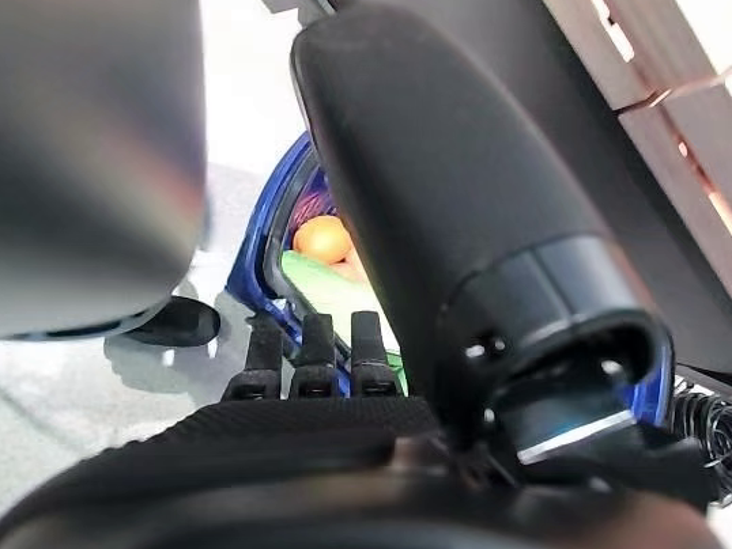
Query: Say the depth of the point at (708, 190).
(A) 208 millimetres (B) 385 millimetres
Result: B
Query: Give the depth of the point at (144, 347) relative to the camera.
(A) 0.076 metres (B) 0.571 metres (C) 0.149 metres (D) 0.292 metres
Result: B
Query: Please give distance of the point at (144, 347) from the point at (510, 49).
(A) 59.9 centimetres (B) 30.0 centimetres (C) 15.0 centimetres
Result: A
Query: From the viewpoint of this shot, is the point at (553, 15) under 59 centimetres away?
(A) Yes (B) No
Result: A
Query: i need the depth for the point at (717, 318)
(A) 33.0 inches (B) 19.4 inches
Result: B
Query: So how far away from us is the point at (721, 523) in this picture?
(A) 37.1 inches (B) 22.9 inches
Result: A
